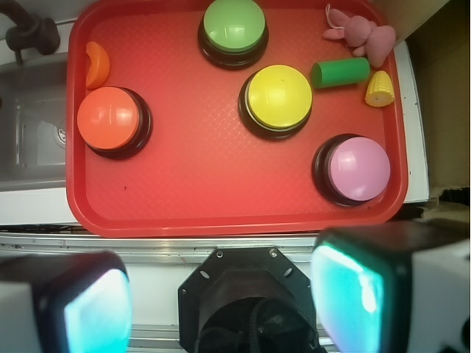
Prompt: What is the length of the small dark-green cylinder at its widest or tallest, whichever is longer? A rough figure will do.
Response: Roughly 7 cm

Prompt: Give me the width of the small dark-green cylinder, please. A rough figure will do.
Response: Roughly 3 cm

Prompt: Find the distance between the small dark-green cylinder and the camera. A rough figure will do.
Response: Roughly 28 cm

Prompt: How far do you reckon the red tray at (x=206, y=184) is from the green button at (x=233, y=26)? A rough figure will do.
Response: Roughly 19 cm

